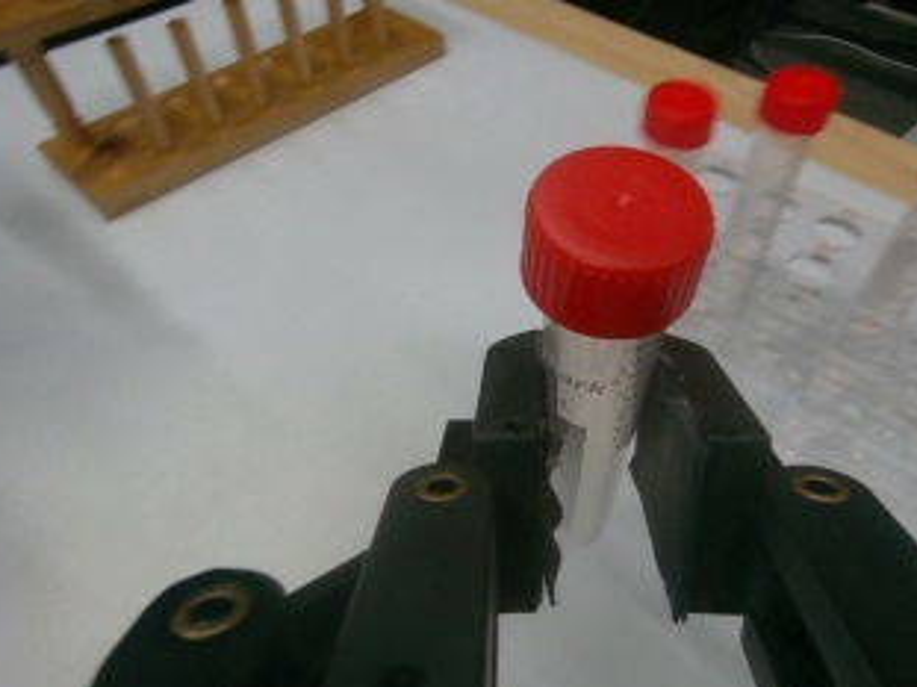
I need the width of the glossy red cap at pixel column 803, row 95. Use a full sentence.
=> The width across the glossy red cap at pixel column 803, row 95 works out to 1.9 centimetres.
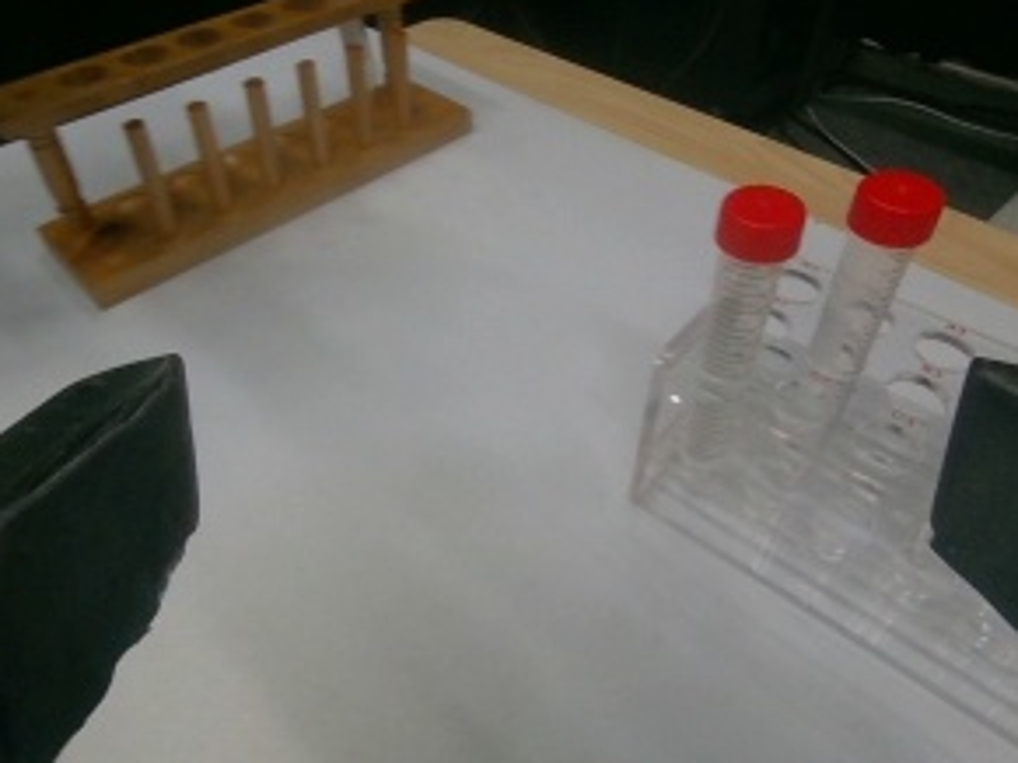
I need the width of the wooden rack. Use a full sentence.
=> The width across the wooden rack works out to 10.5 centimetres.
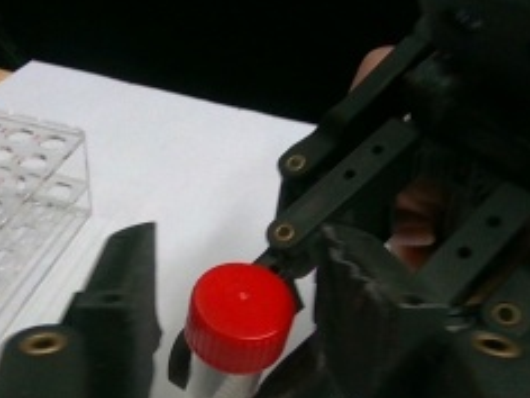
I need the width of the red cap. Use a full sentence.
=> The width across the red cap works out to 2.0 centimetres.
